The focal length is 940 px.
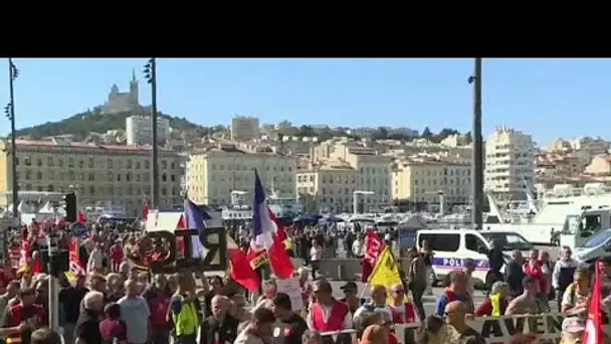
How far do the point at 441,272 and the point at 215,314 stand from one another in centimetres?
1590

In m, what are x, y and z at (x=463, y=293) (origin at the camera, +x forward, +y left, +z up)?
(8.81, -1.48, -1.13)

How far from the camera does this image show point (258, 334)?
689 cm

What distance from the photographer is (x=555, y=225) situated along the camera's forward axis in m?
42.0

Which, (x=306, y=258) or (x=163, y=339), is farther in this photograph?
(x=306, y=258)

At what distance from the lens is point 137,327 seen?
30.7 ft

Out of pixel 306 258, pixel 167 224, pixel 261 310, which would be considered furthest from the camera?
pixel 306 258

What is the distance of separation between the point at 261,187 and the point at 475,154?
9.95 metres

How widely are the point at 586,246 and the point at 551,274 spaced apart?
8411 millimetres

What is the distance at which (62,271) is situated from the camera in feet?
31.8

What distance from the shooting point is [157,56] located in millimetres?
3422

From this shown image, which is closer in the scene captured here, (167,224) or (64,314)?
(64,314)

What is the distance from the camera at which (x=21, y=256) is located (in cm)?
1970

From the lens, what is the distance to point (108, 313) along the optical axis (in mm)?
8766

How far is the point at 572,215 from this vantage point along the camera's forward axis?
115 ft

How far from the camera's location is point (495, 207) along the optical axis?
186 feet

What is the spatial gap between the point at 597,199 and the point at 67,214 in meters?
31.6

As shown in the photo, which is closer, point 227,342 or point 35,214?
point 227,342

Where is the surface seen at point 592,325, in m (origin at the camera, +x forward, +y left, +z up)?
(6.10, -1.86, -0.99)

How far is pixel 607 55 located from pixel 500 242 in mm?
19220

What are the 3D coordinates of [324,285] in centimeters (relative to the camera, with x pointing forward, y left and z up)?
(841, -17, -101)

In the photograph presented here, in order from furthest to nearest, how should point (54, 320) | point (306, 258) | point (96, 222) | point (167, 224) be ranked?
1. point (96, 222)
2. point (306, 258)
3. point (167, 224)
4. point (54, 320)

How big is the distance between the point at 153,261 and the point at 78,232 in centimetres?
1770
